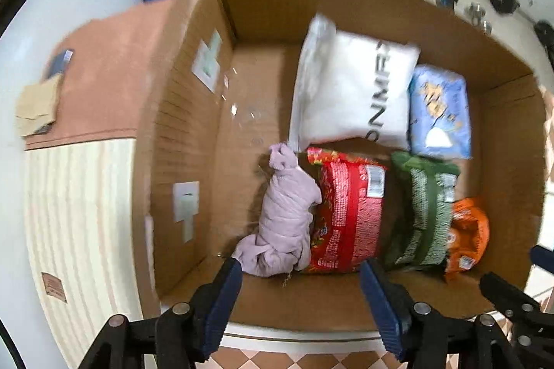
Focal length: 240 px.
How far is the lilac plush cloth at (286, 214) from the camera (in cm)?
20.4
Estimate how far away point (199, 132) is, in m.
0.181
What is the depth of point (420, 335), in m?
0.061
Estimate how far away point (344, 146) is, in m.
0.229
